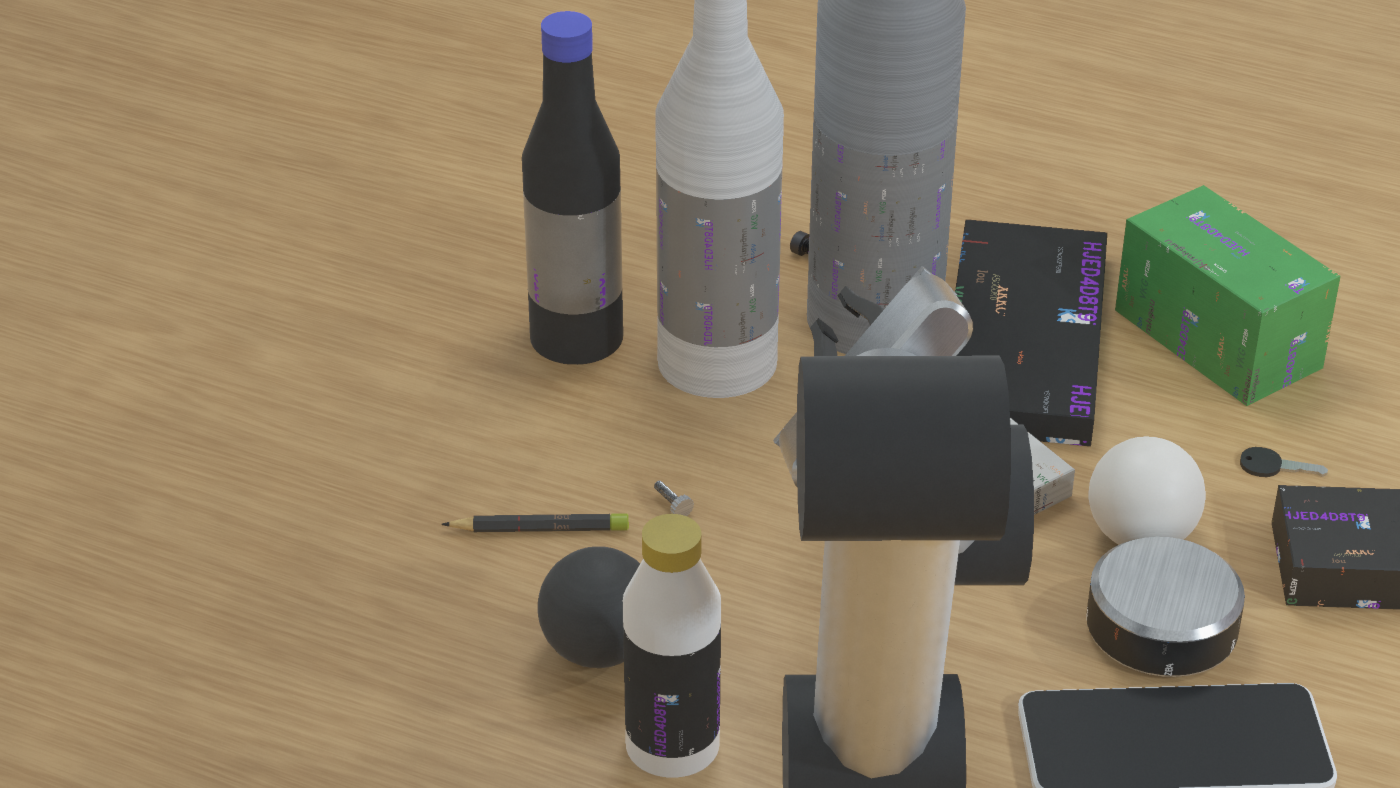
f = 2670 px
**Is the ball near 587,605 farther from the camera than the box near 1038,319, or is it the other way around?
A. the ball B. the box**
B

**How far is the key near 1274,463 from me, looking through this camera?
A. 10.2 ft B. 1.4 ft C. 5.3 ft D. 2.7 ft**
C

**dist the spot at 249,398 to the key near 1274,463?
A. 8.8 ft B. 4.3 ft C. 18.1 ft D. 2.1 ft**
D

